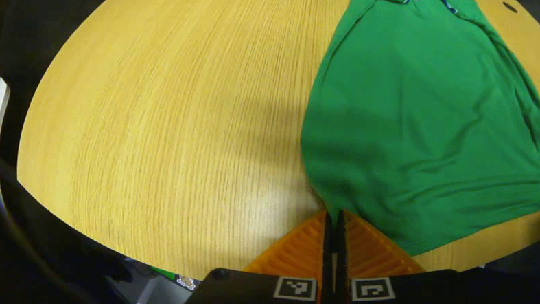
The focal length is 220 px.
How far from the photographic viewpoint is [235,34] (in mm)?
185

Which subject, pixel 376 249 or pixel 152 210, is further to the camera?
pixel 152 210

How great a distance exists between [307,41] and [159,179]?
187 mm

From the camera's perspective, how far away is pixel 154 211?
0.152 meters

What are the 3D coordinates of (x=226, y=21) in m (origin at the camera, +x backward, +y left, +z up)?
(-0.191, 0.056, 0.151)

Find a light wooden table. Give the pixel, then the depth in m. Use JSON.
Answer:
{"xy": [171, 105], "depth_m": 0.169}

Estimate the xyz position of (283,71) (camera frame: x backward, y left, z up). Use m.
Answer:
(-0.171, -0.009, 0.075)

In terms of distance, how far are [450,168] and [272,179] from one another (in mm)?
144

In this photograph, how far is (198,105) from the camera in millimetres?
167

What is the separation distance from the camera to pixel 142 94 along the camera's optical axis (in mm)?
174

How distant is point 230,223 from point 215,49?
0.550ft

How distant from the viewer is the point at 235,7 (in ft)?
0.640

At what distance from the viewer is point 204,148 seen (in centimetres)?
15.9

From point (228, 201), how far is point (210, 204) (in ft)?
0.044

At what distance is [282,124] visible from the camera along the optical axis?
0.160 meters

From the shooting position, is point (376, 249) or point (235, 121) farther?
point (235, 121)

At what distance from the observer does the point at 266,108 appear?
164 mm

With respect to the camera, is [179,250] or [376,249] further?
[179,250]
